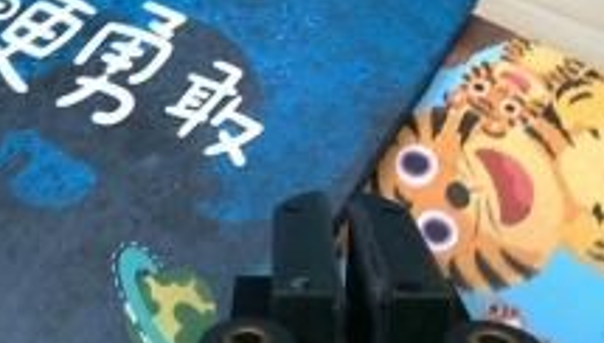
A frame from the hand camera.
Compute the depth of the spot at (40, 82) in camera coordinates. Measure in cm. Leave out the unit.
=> 12.7
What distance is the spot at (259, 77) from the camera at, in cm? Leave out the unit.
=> 12.7
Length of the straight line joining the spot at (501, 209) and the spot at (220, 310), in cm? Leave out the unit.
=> 6.0
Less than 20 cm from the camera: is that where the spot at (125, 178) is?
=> Yep
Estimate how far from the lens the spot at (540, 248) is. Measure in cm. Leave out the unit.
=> 11.6
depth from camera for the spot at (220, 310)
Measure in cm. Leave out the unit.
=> 9.2
